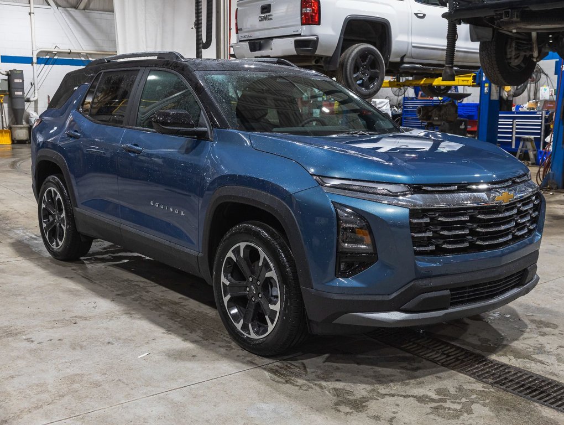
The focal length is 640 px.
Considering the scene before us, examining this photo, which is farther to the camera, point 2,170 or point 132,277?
point 2,170

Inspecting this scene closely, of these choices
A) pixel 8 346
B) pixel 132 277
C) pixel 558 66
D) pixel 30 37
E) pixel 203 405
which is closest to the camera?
pixel 203 405

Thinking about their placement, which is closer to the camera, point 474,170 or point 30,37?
point 474,170

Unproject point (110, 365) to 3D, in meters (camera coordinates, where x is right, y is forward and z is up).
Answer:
(-0.91, 3.40, -0.81)

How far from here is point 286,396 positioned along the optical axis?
10.1 ft

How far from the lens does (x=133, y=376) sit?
3.28 metres

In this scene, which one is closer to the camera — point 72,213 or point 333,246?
point 333,246

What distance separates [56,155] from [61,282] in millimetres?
1042

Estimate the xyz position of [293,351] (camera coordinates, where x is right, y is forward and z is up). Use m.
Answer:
(0.06, 3.61, -0.78)

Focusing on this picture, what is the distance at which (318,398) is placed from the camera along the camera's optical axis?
3.06m

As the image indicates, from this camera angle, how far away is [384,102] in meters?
18.7

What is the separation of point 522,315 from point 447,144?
4.61 feet

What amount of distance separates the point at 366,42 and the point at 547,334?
6.52 meters

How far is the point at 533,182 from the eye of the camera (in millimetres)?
3783

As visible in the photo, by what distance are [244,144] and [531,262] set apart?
1.75m

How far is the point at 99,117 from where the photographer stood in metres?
4.86

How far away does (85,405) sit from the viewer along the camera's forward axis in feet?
9.66

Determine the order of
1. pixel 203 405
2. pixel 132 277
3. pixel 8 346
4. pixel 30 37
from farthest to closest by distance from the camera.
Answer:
pixel 30 37
pixel 132 277
pixel 8 346
pixel 203 405

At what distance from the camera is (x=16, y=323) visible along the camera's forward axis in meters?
4.02

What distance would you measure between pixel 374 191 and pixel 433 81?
9613 mm

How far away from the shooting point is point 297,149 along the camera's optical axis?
10.9 ft

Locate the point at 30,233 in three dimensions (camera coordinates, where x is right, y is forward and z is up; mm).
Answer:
(-2632, 6703, -217)

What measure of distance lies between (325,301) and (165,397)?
89cm
